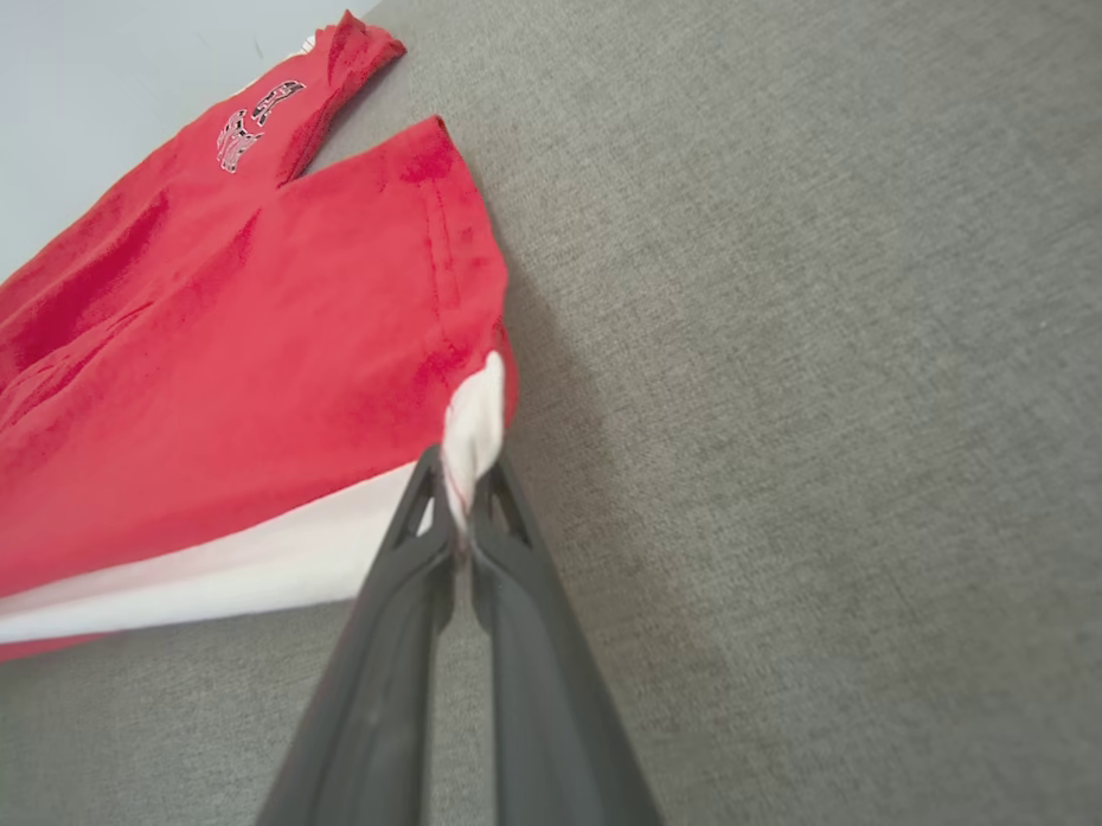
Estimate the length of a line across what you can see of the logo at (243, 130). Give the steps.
Physical span ≈ 5.1 cm
Edges: (219, 160), (285, 81)
Apparent span = √((285 - 219)² + (160 - 81)²) = 103 px
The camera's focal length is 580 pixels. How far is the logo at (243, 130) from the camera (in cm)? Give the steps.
Distance = focal length × physical span / apparent span = 580 × 5.1 / 103 = 28.7 cm
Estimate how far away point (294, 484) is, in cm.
16.6
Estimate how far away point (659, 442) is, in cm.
12.5
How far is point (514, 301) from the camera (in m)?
0.162
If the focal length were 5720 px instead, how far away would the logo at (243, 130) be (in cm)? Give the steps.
Distance = focal length × physical span / apparent span = 5720 × 5.1 / 103 = 283.2 cm
